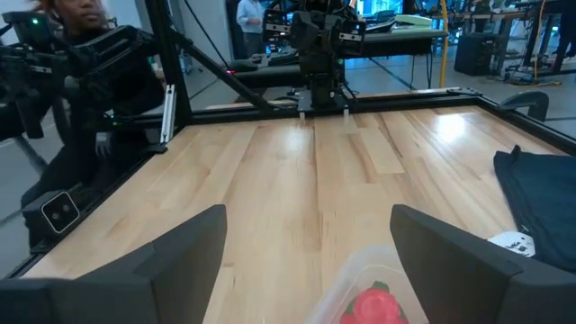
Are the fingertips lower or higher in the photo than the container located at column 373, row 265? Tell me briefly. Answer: The fingertips are higher in the photo.
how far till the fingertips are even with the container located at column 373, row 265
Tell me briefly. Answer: Roughly 9.2 cm ahead of the tips.
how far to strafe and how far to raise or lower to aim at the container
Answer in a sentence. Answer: Shift it 5.9 cm to the right and 10.1 cm down.
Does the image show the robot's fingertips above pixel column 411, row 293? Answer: Yes.
